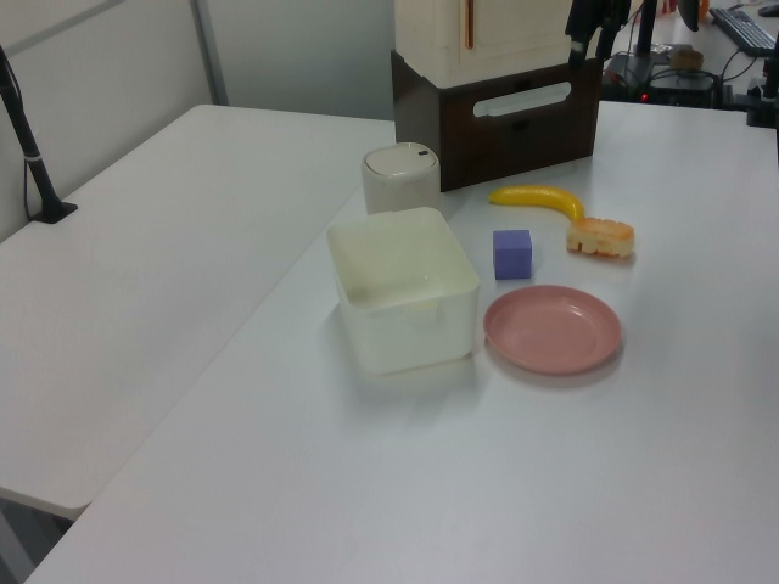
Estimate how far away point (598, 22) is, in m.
0.99
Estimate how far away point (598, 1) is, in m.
0.98
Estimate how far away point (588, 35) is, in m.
1.00
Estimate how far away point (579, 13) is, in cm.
97.2
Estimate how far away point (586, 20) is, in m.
0.97
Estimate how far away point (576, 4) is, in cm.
97.1
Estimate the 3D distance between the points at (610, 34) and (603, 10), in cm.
8.6
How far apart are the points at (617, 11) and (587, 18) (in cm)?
8.7
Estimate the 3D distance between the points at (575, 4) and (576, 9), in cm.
0.6
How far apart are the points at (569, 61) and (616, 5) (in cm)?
10.0
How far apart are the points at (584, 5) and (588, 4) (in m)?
0.005
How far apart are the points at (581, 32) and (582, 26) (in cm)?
0.8
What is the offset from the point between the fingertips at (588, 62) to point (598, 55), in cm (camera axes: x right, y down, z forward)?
2.3, -2.1, 3.2
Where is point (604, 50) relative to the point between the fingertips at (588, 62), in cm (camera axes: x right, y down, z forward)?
3.0, -2.5, 2.4
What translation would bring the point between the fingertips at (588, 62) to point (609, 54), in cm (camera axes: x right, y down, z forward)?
3.6, -1.9, 2.1
